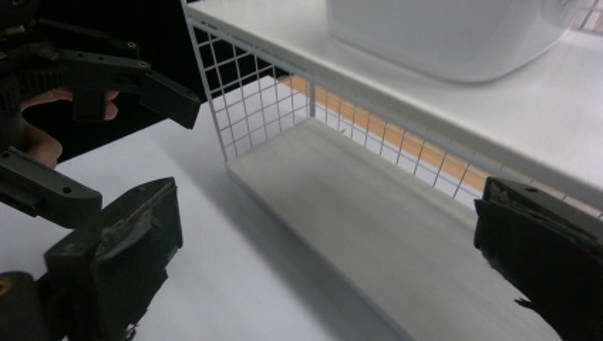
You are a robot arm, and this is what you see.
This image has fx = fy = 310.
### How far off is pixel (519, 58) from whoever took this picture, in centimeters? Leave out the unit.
14.7

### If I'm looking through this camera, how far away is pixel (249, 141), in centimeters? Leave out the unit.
44.8

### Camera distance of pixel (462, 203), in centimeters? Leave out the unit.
33.0

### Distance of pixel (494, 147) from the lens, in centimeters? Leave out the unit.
11.8

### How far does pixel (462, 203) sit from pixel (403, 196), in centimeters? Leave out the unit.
6.2

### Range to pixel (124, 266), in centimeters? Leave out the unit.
6.3

